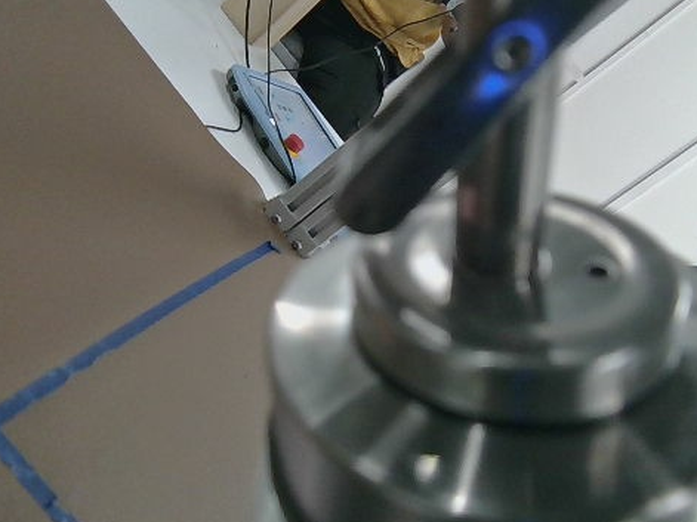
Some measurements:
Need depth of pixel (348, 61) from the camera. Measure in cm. 155 centimetres
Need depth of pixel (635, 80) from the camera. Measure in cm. 228 centimetres
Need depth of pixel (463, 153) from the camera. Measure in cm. 10 centimetres
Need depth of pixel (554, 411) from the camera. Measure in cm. 10 centimetres
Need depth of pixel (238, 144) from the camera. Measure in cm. 100 centimetres
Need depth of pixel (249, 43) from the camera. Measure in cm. 130 centimetres
